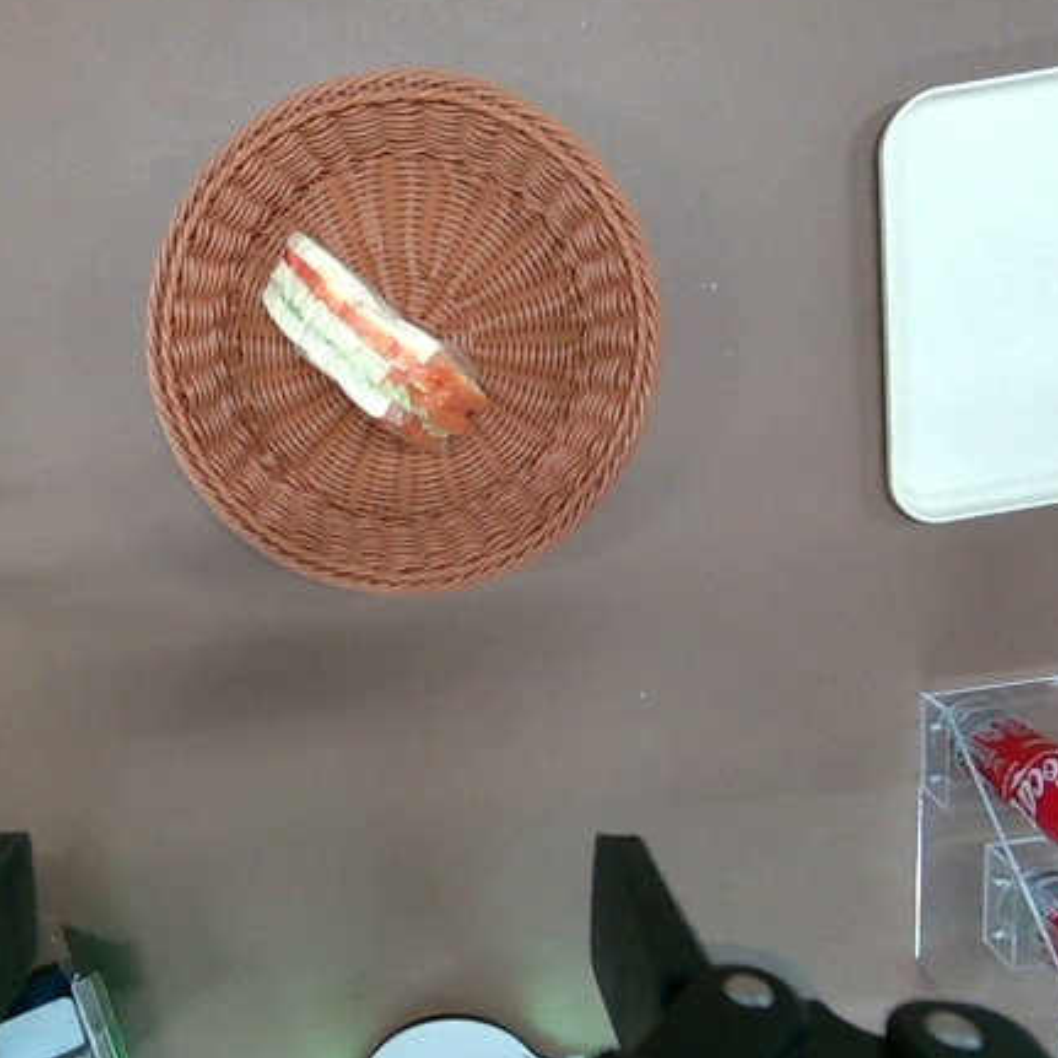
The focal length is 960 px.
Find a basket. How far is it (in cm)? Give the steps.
Pixel: (217, 413)
Endpoints: (387, 589), (420, 72)
Size in the image = sqrt((420 - 387)^2 + (589 - 72)^2) = 518 px
True size ≈ 28.9 cm
Depth = focal length * true size / size in the image = 960 * 28.9 / 518 = 53.6 cm
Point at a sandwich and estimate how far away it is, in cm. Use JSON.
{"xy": [374, 344], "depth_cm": 49.2}
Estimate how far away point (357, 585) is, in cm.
57.5
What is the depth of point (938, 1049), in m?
0.093
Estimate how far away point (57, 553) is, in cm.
62.8
